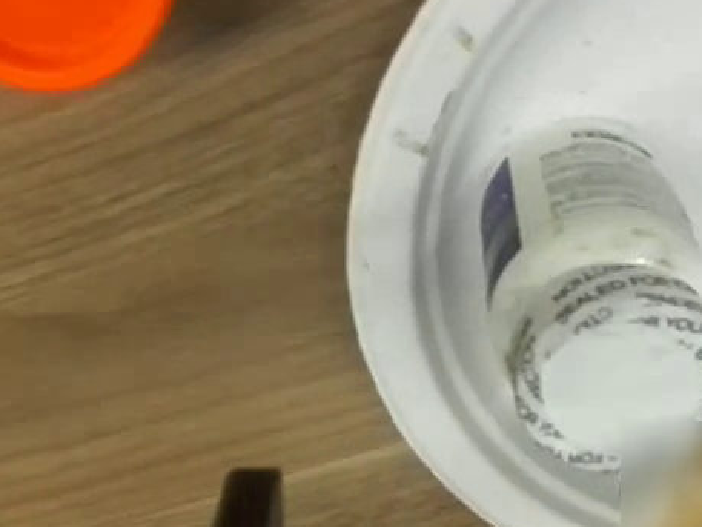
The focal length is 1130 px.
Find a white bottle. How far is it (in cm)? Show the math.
Position in the image: (616, 343)
Opposite edges: (498, 350), (701, 255)
Span in the image = √((701 − 498)² + (350 − 255)²) = 224 px
Actual span ≈ 4.3 cm
Depth = focal length × actual span / span in the image = 1130 × 4.3 / 224 = 21.7 cm
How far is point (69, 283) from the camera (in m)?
0.297
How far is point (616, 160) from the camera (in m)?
0.242
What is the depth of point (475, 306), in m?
0.290
